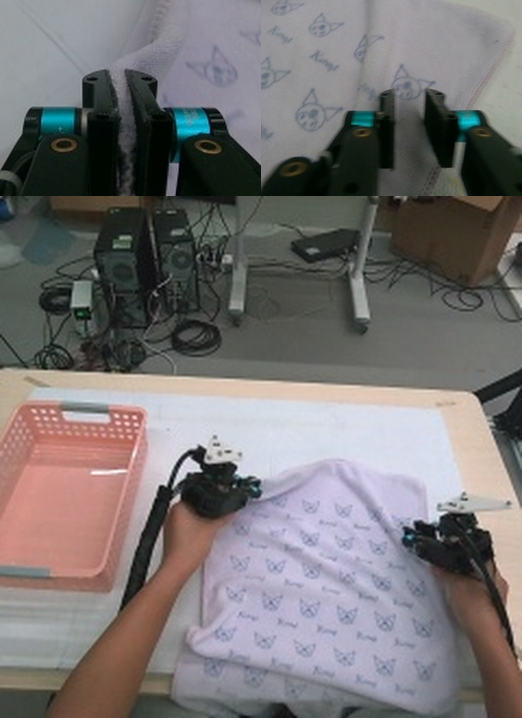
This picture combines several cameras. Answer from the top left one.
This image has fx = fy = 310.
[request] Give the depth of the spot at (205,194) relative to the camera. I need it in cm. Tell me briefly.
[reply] In this image, the depth of the spot at (205,194) is roughly 6.5 centimetres.
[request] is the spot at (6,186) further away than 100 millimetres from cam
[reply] Nope.
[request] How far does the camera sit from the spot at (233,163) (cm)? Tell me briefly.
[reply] Relative to the camera, the spot at (233,163) sits at a depth of 7.0 centimetres.
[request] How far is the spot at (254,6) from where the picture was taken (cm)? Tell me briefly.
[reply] The spot at (254,6) is at a depth of 24.2 centimetres.
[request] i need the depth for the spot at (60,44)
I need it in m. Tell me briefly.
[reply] The depth of the spot at (60,44) is 0.177 metres.
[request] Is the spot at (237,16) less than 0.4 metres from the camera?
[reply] Yep.
